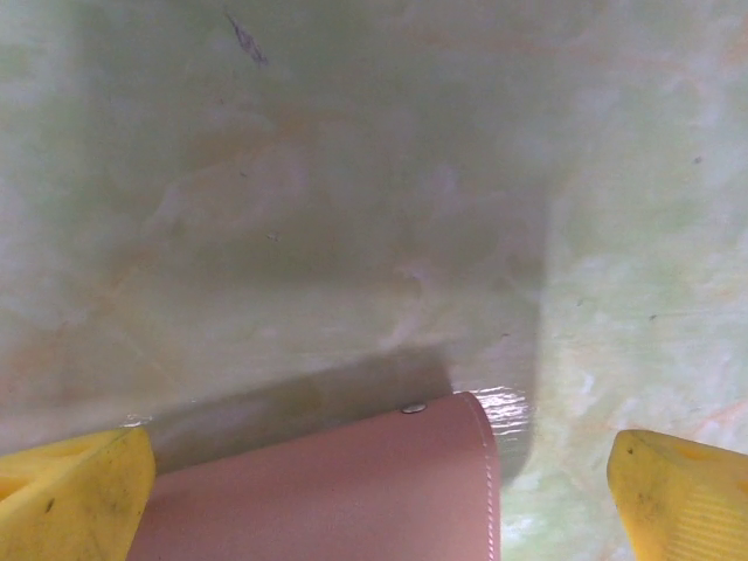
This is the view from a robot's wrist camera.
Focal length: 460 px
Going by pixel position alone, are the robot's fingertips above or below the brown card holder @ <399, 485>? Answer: above
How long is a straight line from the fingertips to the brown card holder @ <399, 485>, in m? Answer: approximately 0.019 metres
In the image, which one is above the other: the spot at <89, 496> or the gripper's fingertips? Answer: the gripper's fingertips
